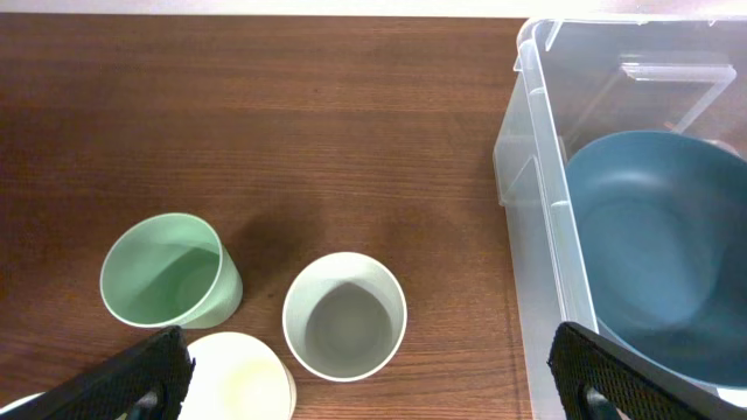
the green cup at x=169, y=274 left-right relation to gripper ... left
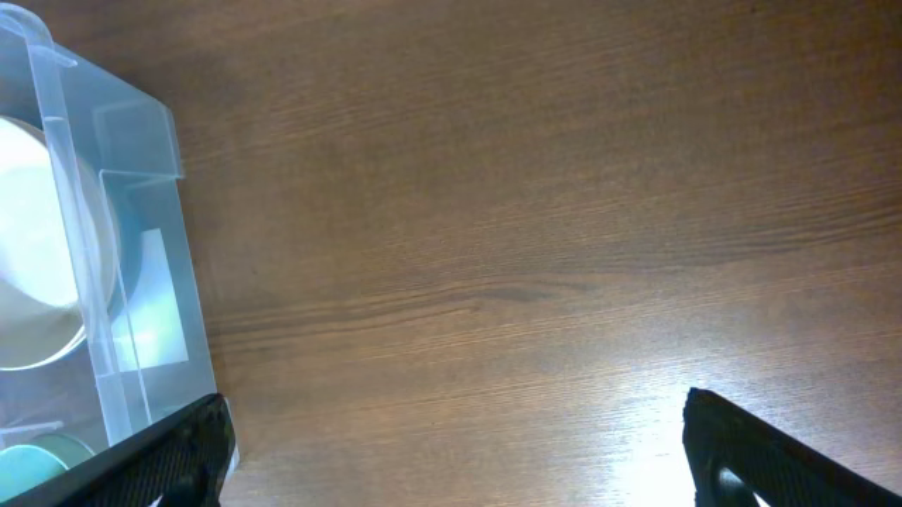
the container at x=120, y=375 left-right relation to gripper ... left
